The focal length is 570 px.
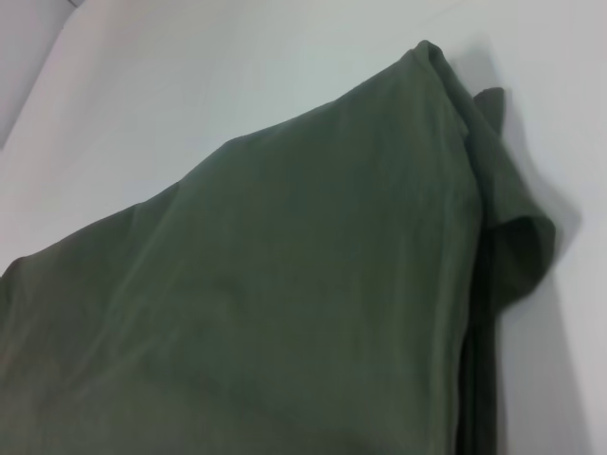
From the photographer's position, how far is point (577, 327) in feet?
0.69

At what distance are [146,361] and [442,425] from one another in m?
0.21

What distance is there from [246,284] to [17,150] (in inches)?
27.41

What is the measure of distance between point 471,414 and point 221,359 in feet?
0.49

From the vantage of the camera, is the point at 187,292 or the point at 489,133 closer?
the point at 489,133

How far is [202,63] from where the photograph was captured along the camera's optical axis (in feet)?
1.88

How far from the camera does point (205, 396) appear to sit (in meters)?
0.32

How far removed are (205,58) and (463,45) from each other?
0.32m

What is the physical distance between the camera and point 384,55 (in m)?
0.38

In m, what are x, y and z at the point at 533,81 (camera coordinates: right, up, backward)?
(0.109, 0.072, -0.282)

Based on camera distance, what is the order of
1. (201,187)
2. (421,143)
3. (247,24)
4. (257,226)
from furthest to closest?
1. (247,24)
2. (201,187)
3. (257,226)
4. (421,143)

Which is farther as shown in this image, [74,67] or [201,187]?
[74,67]

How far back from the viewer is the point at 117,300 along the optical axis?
1.451 ft

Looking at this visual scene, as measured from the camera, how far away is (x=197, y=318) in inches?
13.96

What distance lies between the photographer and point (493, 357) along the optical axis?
0.23m

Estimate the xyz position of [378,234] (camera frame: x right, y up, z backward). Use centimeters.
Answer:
(3.5, -0.3, -28.9)

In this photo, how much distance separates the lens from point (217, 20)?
60.4 centimetres
